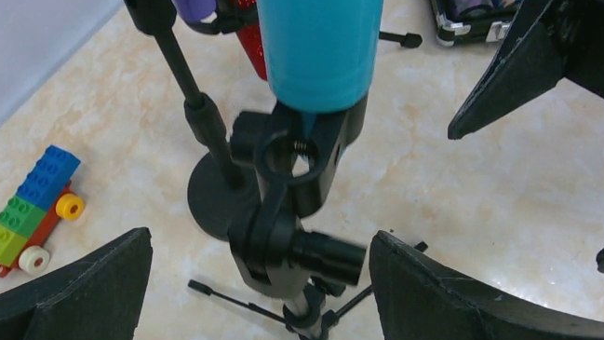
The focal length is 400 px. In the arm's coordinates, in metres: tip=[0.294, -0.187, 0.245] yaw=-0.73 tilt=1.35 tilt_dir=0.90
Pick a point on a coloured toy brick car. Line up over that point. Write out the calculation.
Coloured toy brick car: at (45, 202)
Where the gripper would land: (315, 330)
Gap right in the picture ≈ -0.264 m
Gap up in the picture ≈ 0.124 m
Picture right, in the arm's axes = (cos(yaw), sin(yaw)) = (cos(-0.73), sin(-0.73)) = (0.745, -0.667)
Picture up, in the arm's axes = (-sin(yaw), cos(yaw)) = (0.667, 0.745)
Move = gap right × picture right + gap up × picture up = -0.264 × (0.745, -0.667) + 0.124 × (0.667, 0.745) = (-0.114, 0.268) m
Goal = tip + move = (0.294, -0.187) + (-0.114, 0.268) = (0.180, 0.081) m
Distance to move = √((-0.114)² + 0.268²) = 0.291 m
Lined up before the move (within 0.02 m)? 0.291 ≥ 0.02, so no
